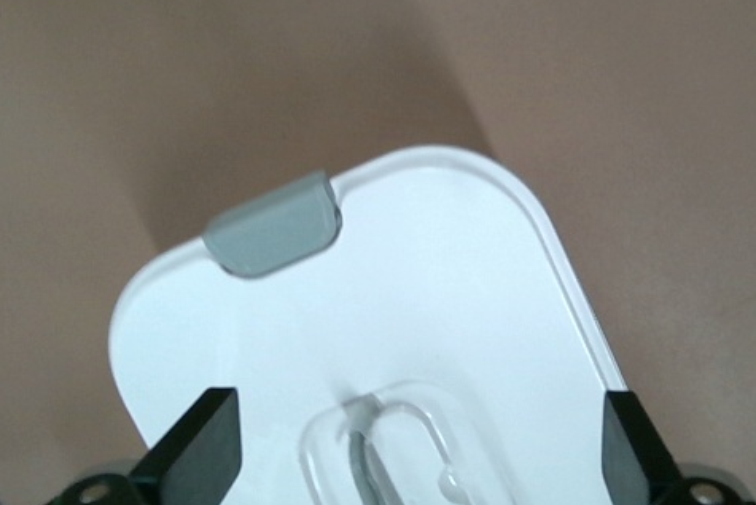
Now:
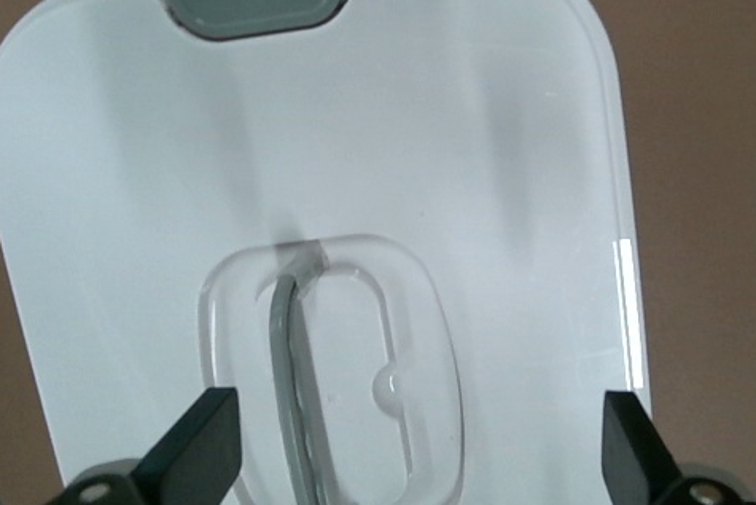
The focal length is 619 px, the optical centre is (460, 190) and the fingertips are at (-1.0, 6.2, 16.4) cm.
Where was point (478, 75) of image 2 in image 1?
[449, 252]
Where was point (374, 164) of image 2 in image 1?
[394, 331]
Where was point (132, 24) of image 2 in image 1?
[200, 282]
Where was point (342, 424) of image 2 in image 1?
out of view
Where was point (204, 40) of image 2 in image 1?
[251, 280]
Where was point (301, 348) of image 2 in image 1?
[378, 474]
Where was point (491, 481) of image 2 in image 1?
out of view
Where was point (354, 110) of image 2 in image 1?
[368, 299]
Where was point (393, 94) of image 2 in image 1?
[393, 281]
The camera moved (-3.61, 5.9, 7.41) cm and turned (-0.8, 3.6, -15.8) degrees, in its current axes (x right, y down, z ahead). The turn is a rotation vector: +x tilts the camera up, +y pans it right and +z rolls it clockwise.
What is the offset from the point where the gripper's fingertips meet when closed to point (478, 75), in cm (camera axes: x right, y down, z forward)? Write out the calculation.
Same point in image 1: (449, 252)
Lens distortion: small
Without the rotation = (449, 252) rotated by (0.8, -3.6, 15.8) degrees = (395, 233)
Parallax in y = 233 - 75 = 158 px
Pixels from centre = 233 - 190 = 43 px
Depth = (focal length × move down - pixels from centre × move ahead) / parallax = (619 × 5.9 - 43 × 7.41) / 158 = (3652.1 - 318.63) / 158 = 3333.47 / 158 = 21.1 cm
Right of the camera = (x - centre x) × depth / focal length = (478 - 460) × 21.1 / 619 = 0.6 cm
Down from the camera = (y - centre y) × depth / focal length = (75 - 190) × 21.1 / 619 = -3.9 cm
From the fingertips = (right, down, depth) - fingertips = (0.6, -3.9, 21.1) - (-1.0, 6.2, 16.4) = (1.6, -10.1, 4.7) cm
Is that point where the fingertips would close? no
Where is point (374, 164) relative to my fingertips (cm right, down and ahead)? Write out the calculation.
Same point in image 1: (394, 331)
Lens distortion: small
Without the rotation = (394, 331) rotated by (0.8, -3.6, 15.8) degrees = (320, 295)
Parallax in y = 295 - 164 = 131 px
Pixels from centre = 295 - 190 = 105 px
Depth = (focal length × move down - pixels from centre × move ahead) / parallax = (619 × 5.9 - 105 × 7.41) / 131 = (3652.1 - 778.05) / 131 = 2874.05 / 131 = 21.9 cm
Right of the camera = (x - centre x) × depth / focal length = (374 - 460) × 21.9 / 619 = -3.0 cm
Down from the camera = (y - centre y) × depth / focal length = (164 - 190) × 21.9 / 619 = -0.9 cm
From the fingertips = (right, down, depth) - fingertips = (-3.0, -0.9, 21.9) - (-1.0, 6.2, 16.4) = (-2.0, -7.1, 5.5) cm
Is that point where the fingertips would close? no
